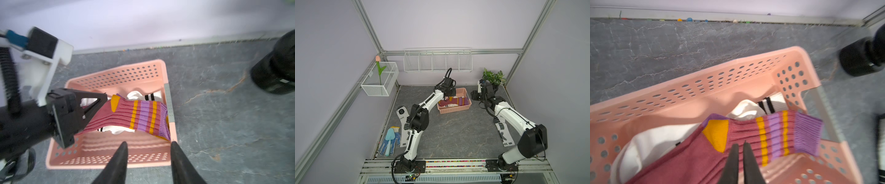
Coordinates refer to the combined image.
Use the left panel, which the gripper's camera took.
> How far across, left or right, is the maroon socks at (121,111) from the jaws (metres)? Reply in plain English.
The off-center distance of the maroon socks at (121,111) from the gripper centerline is 0.074 metres to the left.
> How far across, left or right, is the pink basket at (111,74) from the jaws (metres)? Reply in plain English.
The off-center distance of the pink basket at (111,74) from the gripper centerline is 0.108 metres to the left.
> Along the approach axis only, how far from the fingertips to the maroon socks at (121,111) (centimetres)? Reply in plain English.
The axial distance from the jaws to the maroon socks at (121,111) is 16.5 centimetres.
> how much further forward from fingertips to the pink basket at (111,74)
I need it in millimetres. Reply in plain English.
The along-axis distance from the fingertips to the pink basket at (111,74) works out to 224 millimetres.
